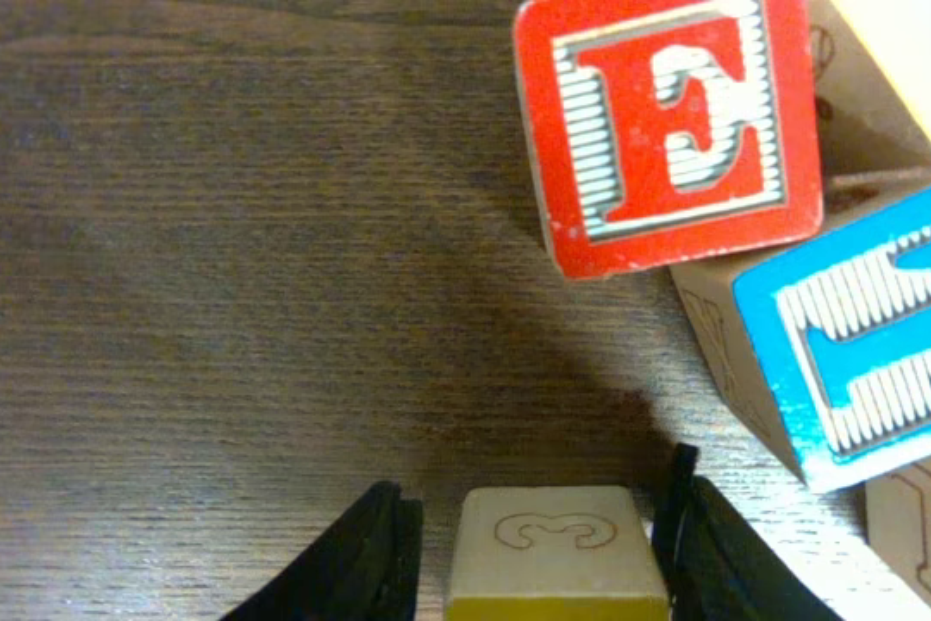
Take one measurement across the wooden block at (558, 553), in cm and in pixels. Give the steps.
Real size ~ 2.8 cm
Edge pixels: (456, 553), (650, 553)
Size in pixels = 650 - 456 = 194 px
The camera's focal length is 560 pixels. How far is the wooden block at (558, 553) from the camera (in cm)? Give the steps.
Depth = focal length * real size / size in pixels = 560 * 2.8 / 194 = 8.1 cm
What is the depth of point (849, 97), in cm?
6.7
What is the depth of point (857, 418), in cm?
6.6
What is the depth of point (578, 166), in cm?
6.3
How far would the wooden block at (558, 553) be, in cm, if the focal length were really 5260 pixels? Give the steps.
Depth = focal length * real size / size in pixels = 5260 * 2.8 / 194 = 75.9 cm
